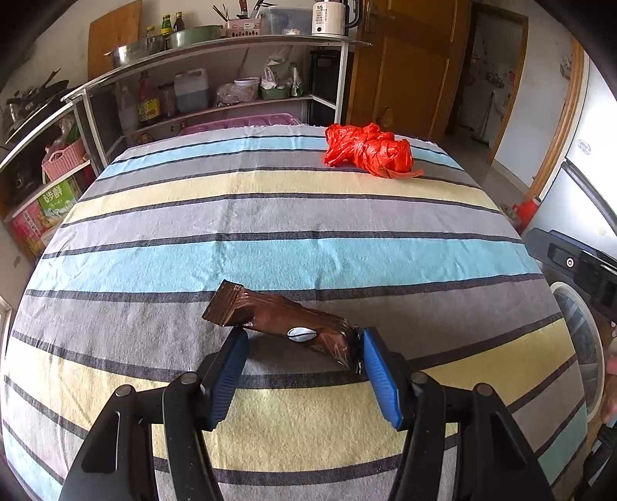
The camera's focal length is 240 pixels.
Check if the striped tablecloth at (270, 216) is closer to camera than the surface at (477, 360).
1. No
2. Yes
1.
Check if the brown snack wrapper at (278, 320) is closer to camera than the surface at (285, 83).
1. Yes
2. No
1.
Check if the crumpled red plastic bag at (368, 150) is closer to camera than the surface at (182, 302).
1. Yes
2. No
2.
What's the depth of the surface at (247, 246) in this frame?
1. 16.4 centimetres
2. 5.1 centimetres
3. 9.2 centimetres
1.
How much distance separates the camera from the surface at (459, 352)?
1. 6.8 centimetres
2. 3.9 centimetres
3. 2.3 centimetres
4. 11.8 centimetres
4.
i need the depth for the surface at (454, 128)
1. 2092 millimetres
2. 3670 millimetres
1.
